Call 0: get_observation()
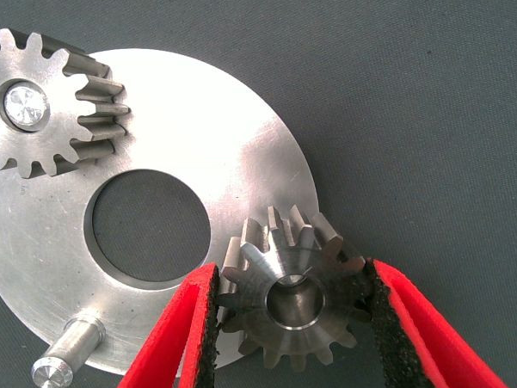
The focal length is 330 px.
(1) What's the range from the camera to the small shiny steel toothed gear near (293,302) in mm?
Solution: Its depth is about 91 mm.
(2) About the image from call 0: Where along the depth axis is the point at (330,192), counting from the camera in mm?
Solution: The depth is 135 mm.
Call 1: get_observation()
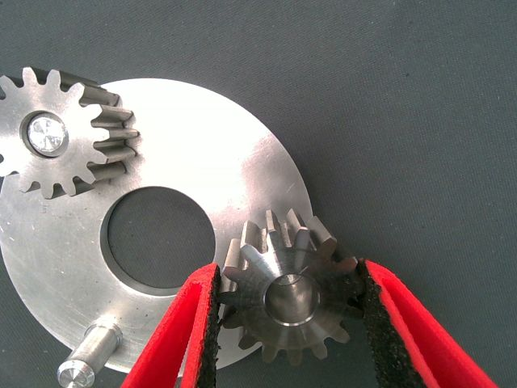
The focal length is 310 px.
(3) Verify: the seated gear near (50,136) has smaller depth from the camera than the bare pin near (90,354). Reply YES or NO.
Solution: YES
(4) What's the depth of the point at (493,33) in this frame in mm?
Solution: Estimated at 127 mm.
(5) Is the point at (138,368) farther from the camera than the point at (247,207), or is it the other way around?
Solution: The point at (247,207).
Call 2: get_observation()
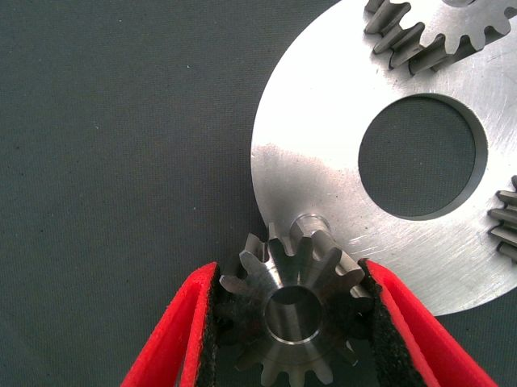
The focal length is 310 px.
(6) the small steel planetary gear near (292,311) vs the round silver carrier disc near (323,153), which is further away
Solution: The round silver carrier disc is deeper.
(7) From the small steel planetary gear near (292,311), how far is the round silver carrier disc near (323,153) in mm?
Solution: It's about 65 mm.
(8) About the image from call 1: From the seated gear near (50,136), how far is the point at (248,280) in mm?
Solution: Roughly 78 mm in a straight line.
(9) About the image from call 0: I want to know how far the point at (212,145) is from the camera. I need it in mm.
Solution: Depth: 123 mm.
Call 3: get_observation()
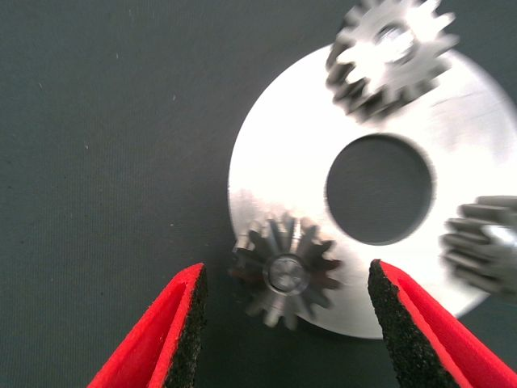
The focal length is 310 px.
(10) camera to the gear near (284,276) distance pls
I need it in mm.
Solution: I'd estimate 111 mm.
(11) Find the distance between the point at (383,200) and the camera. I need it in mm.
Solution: I'd estimate 146 mm.
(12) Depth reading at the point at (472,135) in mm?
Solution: 138 mm or so.
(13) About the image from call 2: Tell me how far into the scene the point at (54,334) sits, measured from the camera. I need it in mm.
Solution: Maybe 151 mm.
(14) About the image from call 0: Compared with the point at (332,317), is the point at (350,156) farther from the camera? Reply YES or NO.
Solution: YES
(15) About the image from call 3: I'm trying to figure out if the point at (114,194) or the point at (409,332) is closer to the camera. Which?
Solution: The closer one is the point at (409,332).
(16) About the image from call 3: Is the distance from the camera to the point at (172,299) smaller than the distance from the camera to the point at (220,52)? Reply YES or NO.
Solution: YES
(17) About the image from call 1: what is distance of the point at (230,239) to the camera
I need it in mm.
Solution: The point at (230,239) sits about 135 mm away.
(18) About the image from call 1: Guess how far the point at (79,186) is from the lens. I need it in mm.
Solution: The point at (79,186) sits about 103 mm away.
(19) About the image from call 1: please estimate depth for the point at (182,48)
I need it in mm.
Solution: That's 125 mm.
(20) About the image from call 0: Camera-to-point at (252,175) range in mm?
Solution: 126 mm, roughly.
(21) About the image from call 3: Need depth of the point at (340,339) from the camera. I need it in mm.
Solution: 149 mm.
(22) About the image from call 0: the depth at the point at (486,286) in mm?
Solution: I'd estimate 147 mm.
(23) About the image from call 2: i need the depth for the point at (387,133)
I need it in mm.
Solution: The camera is 128 mm from the point at (387,133).
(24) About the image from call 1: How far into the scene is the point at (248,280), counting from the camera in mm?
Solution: 87 mm from the camera.
